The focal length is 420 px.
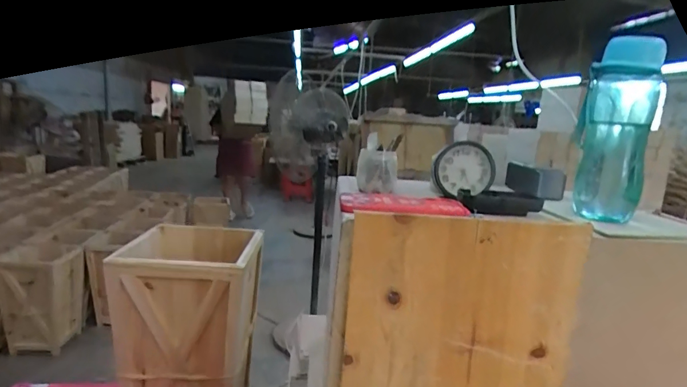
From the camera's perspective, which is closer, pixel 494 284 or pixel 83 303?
pixel 494 284

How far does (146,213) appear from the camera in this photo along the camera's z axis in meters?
2.47

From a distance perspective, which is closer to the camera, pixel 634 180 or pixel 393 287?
pixel 393 287

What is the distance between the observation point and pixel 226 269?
0.77m

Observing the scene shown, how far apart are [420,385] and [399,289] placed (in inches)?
5.12

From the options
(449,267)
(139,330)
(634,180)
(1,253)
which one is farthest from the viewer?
(1,253)

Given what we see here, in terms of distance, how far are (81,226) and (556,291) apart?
2275mm

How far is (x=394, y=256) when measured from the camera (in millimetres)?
497

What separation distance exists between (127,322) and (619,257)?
0.81 m

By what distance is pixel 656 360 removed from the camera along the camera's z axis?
1.799 ft

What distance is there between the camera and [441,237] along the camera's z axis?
0.49 m

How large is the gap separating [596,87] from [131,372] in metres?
0.94

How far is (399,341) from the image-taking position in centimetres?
51.7

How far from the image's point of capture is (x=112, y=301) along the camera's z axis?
783mm

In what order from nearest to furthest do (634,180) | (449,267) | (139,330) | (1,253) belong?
(449,267) → (634,180) → (139,330) → (1,253)

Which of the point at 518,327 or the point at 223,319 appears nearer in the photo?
the point at 518,327

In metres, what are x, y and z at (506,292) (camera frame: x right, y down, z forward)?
(0.199, 0.121, 0.512)

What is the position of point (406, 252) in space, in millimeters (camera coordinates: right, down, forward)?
(74, 70, 496)

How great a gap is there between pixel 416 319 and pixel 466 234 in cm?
12.1

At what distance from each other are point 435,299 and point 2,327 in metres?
1.91

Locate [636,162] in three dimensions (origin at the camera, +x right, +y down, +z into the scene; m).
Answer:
(0.390, -0.041, 0.560)

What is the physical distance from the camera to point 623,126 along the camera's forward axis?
52.4 cm

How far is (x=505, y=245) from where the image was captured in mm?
502
